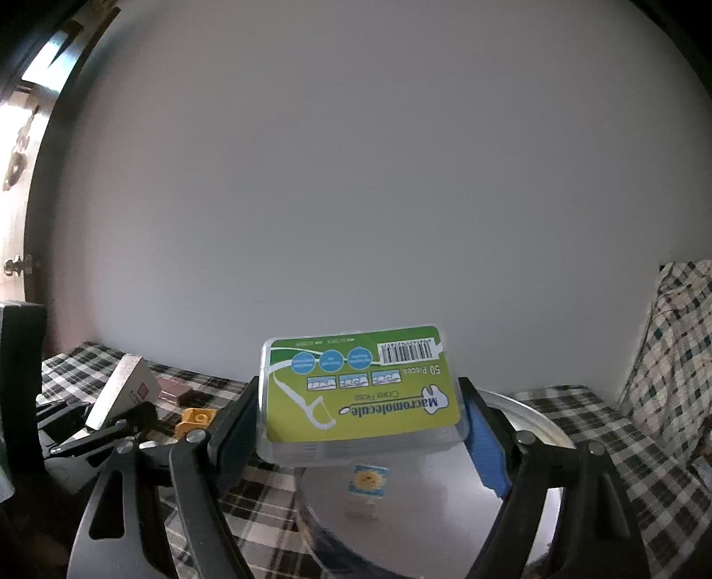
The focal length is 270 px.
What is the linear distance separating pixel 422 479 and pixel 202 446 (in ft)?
0.736

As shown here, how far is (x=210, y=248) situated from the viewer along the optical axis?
36.0 centimetres

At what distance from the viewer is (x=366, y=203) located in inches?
13.46

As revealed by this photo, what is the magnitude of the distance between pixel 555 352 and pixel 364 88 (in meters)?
0.517

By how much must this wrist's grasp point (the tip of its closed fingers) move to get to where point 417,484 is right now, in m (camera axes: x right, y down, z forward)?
(0.054, 0.129, 0.085)

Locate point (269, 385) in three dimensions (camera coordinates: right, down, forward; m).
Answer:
(-0.034, 0.029, 0.097)

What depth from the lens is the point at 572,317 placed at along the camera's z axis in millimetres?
368

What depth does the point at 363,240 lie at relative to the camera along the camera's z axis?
0.352 metres

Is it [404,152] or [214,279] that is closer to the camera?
[404,152]

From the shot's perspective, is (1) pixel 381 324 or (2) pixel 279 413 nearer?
(2) pixel 279 413

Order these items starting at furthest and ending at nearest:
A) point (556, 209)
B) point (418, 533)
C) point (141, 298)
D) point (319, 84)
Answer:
point (141, 298)
point (556, 209)
point (319, 84)
point (418, 533)

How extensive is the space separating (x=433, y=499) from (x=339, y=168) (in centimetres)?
39.4

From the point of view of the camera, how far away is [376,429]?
8.6 cm

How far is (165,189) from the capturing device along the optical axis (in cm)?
34.3

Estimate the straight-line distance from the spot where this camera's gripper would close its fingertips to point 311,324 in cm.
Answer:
25.7

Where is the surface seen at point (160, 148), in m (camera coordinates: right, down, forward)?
(-0.346, -0.278, 0.325)

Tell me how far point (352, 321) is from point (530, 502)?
1.099 ft

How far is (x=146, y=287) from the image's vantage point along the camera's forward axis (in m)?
0.375

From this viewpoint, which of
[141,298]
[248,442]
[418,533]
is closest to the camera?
[248,442]

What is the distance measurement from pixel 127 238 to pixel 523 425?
0.666 meters

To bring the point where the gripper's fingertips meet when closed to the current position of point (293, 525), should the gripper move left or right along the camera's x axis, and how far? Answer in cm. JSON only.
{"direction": "left", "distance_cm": 5.3}

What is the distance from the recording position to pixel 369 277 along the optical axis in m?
0.362

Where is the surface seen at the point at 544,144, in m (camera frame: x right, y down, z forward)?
(0.297, -0.260, 0.305)

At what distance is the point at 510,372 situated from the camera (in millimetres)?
388

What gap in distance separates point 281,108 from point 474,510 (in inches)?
21.01

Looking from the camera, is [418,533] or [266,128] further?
[266,128]

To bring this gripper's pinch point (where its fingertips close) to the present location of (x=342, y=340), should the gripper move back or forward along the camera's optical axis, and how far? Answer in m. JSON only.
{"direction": "back", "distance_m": 0.022}
